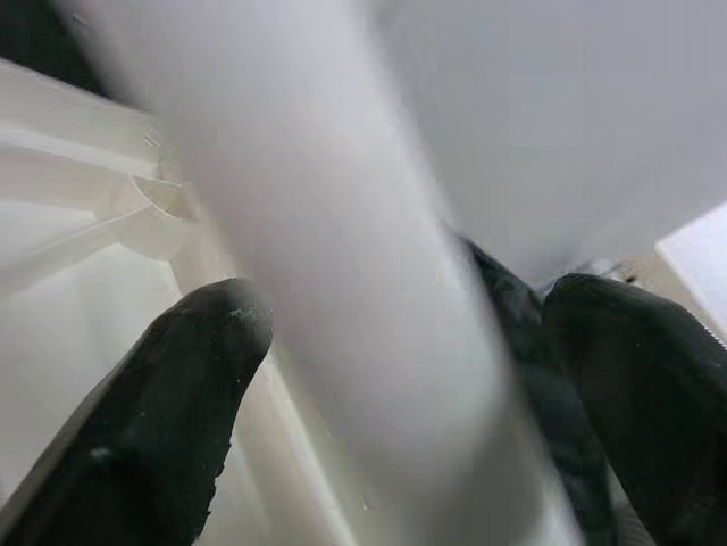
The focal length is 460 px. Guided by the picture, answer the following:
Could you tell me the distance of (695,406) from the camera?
6.0 centimetres

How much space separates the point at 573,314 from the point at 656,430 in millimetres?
25

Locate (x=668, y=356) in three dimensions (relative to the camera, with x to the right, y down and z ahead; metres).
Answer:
(0.043, 0.012, 0.065)

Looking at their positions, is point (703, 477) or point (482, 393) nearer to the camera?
point (703, 477)

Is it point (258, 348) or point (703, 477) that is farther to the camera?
point (258, 348)

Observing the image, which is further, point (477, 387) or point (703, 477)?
point (477, 387)

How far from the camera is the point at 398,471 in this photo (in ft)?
0.263

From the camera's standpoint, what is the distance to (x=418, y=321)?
0.081m

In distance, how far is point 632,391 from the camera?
0.072 m

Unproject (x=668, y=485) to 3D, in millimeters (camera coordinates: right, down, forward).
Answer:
(43, 31, 65)

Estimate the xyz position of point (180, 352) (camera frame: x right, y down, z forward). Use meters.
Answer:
(-0.028, 0.012, 0.068)

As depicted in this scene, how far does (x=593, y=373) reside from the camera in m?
0.082

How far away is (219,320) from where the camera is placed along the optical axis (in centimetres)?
7.9

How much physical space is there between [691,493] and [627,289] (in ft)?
0.106

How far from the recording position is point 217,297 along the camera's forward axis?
3.19 inches

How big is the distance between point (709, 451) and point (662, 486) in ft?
0.033

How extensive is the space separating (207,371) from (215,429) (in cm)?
1.1

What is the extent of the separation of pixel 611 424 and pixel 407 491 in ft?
0.120

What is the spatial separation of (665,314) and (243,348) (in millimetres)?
71

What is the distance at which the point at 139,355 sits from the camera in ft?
0.214

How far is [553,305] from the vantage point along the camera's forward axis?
90 millimetres
